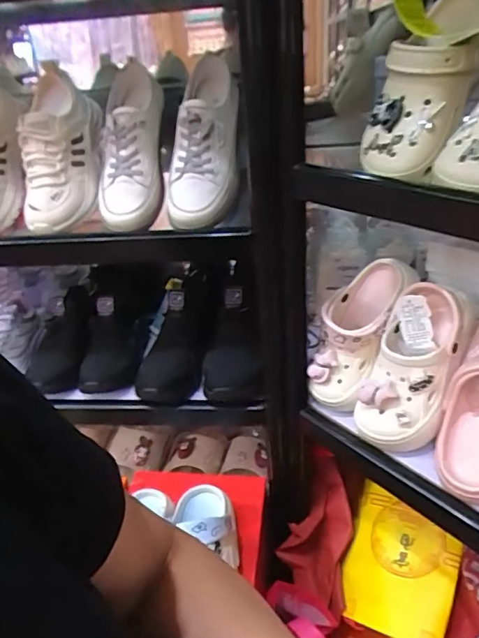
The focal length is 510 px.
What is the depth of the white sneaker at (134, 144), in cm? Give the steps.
Edges: (131, 58), (130, 231)
Physical span parallel to the image plane ≈ 23.7 cm
Span in the image = √((131 - 130)² + (231 - 58)²) = 173 px
Depth = focal length × physical span / span in the image = 510 × 23.7 / 173 = 69.9 cm
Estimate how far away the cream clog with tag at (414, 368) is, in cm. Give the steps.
Edges: (442, 286), (383, 450)
Physical span parallel to the image plane ≈ 22.6 cm
Span in the image = √((442 - 383)² + (450 - 286)²) = 174 px
Depth = focal length × physical span / span in the image = 510 × 22.6 / 174 = 66.2 cm
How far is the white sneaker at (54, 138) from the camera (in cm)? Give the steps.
Edges: (52, 62), (44, 234)
Physical span parallel to the image plane ≈ 24.2 cm
Span in the image = √((52 - 44)² + (234 - 62)²) = 172 px
Depth = focal length × physical span / span in the image = 510 × 24.2 / 172 = 71.8 cm
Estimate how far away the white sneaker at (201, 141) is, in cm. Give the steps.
Edges: (220, 54), (196, 230)
Physical span parallel to the image plane ≈ 23.8 cm
Span in the image = √((220 - 196)² + (230 - 54)²) = 178 px
Depth = focal length × physical span / span in the image = 510 × 23.8 / 178 = 68.2 cm
